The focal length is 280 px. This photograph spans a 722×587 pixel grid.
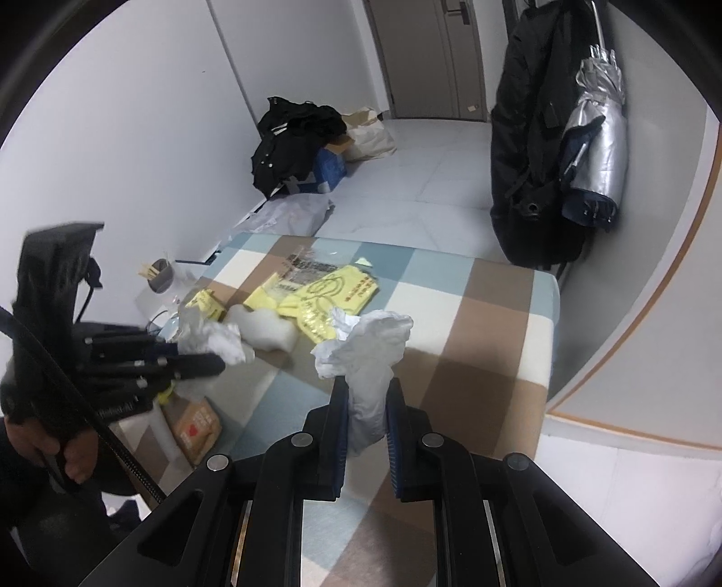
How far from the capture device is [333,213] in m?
1.166

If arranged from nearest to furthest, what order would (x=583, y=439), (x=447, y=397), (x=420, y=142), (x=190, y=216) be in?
1. (x=447, y=397)
2. (x=583, y=439)
3. (x=190, y=216)
4. (x=420, y=142)

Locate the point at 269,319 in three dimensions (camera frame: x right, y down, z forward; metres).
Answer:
(-0.092, 0.005, 0.248)

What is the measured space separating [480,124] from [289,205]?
165.9cm

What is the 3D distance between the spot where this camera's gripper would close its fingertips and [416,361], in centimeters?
9.2

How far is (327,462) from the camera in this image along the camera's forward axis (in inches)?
2.78

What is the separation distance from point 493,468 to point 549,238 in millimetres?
361

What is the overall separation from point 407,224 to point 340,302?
0.843 meters

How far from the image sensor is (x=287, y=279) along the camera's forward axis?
0.960ft

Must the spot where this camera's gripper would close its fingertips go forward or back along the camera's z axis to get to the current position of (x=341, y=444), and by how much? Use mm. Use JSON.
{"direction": "back", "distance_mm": 50}

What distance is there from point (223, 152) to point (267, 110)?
355 millimetres

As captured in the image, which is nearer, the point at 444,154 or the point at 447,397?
the point at 447,397

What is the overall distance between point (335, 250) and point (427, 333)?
149 millimetres

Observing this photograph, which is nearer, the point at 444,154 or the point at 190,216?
the point at 190,216

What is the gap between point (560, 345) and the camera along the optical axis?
381 millimetres

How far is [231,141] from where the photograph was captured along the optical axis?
96.4cm

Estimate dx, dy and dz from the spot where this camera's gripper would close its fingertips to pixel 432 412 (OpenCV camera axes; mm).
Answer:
(45, 34, 57)

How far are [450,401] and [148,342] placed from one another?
22.9 centimetres

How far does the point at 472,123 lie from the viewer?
1.686 m

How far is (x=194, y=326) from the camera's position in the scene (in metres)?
0.161

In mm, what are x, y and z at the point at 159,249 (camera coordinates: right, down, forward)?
(-815, -247, 839)

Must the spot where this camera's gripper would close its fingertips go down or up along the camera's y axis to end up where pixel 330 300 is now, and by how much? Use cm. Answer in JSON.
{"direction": "up", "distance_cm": 4.8}

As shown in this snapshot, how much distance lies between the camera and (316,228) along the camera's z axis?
1.078 metres

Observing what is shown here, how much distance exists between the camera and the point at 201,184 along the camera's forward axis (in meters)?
0.918

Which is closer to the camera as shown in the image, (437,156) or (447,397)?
(447,397)

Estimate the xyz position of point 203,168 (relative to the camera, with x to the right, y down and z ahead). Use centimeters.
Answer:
(-69.0, -60.7, 89.7)

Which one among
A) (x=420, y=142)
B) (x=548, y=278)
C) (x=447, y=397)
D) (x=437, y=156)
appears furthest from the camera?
(x=420, y=142)
